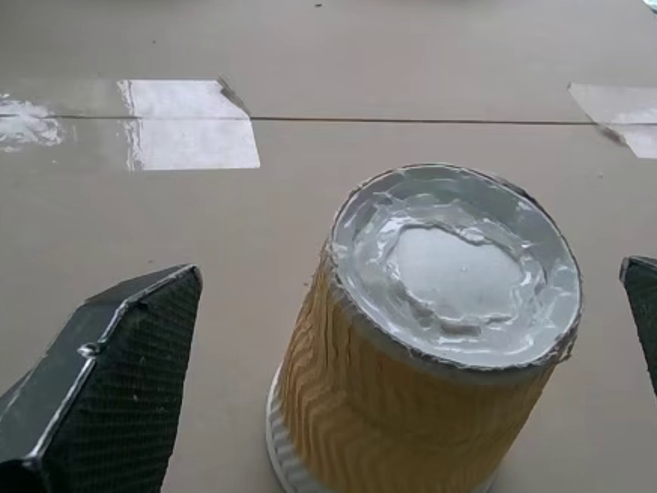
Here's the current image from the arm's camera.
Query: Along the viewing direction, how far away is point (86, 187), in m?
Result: Depth: 0.225 metres.
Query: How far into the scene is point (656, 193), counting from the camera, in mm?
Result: About 256 millimetres from the camera.
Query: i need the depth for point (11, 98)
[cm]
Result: Around 25.1 centimetres.
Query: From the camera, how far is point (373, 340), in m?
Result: Its depth is about 0.111 metres.
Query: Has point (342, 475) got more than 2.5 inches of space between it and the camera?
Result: yes
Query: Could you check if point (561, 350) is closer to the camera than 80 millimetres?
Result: no
